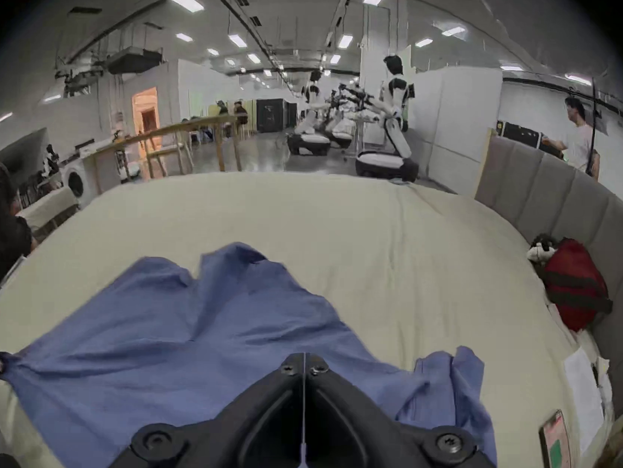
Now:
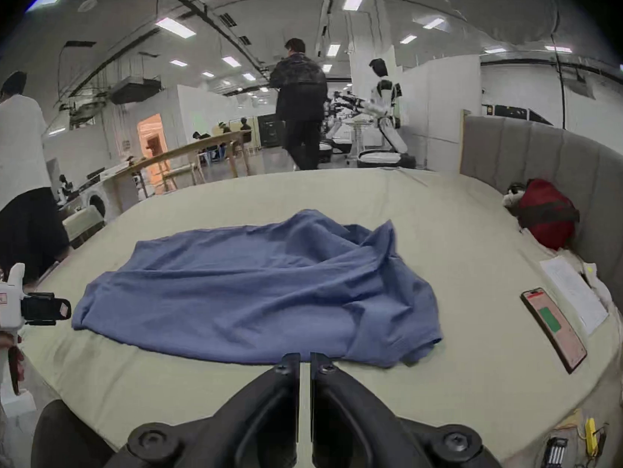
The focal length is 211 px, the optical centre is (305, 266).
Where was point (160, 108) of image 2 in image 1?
[158, 82]
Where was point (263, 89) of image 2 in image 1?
[267, 72]
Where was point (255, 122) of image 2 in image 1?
[254, 105]
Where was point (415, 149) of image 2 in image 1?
[419, 155]
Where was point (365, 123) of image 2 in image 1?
[368, 120]
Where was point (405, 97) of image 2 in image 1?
[416, 100]
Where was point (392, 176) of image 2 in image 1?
[404, 197]
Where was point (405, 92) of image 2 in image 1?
[417, 95]
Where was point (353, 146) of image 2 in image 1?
[352, 142]
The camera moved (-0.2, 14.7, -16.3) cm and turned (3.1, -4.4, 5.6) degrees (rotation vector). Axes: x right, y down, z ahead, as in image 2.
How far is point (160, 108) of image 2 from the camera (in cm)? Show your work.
In image 1: (158, 82)
Lens distortion: too large to triangulate
Estimated depth ≈ 447.9 cm
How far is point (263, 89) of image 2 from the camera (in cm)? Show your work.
In image 1: (267, 72)
Lens distortion: too large to triangulate
Estimated depth ≈ 551.7 cm
